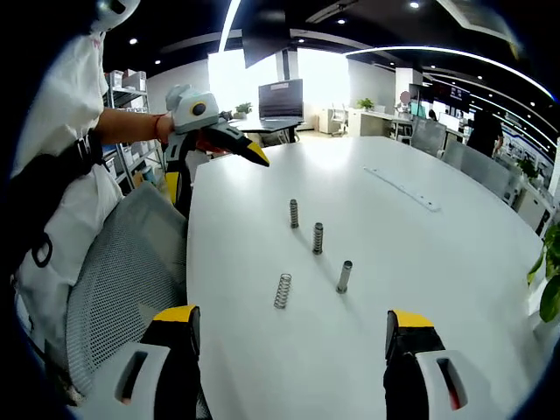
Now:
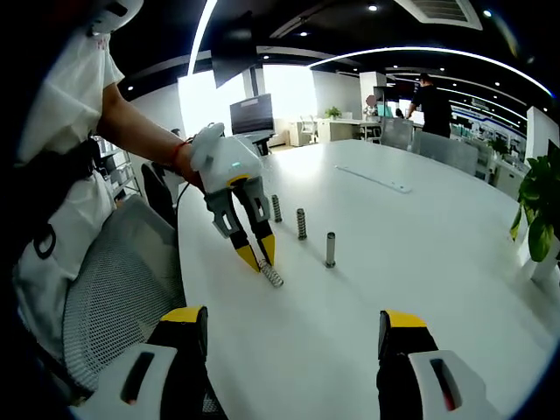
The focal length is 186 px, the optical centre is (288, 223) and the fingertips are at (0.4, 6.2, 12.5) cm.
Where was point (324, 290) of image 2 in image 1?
[332, 315]
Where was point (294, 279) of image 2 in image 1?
[302, 298]
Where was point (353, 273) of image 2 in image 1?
[363, 299]
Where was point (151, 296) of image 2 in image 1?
[157, 289]
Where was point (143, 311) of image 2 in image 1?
[148, 306]
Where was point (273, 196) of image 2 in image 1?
[292, 200]
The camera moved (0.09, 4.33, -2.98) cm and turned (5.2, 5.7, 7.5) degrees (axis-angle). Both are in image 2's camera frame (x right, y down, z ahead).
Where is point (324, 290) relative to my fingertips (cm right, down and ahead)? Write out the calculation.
In image 1: (332, 315)
Lens distortion: too large to triangulate
Estimated depth: about 24.1 cm
Right of the camera: about 4.9 cm
Down from the camera: about 9.2 cm
Offset = (right, down, depth) - fingertips = (4.9, 9.2, 24.1) - (0.4, 6.2, 12.5) = (4.5, 3.0, 11.6) cm
Between the fingers? no
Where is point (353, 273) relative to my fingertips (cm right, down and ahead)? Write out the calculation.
In image 1: (363, 299)
Lens distortion: too large to triangulate
Estimated depth: about 25.9 cm
Right of the camera: about 9.6 cm
Down from the camera: about 7.5 cm
Offset = (right, down, depth) - fingertips = (9.6, 7.5, 25.9) - (0.4, 6.2, 12.5) = (9.2, 1.3, 13.4) cm
Between the fingers? no
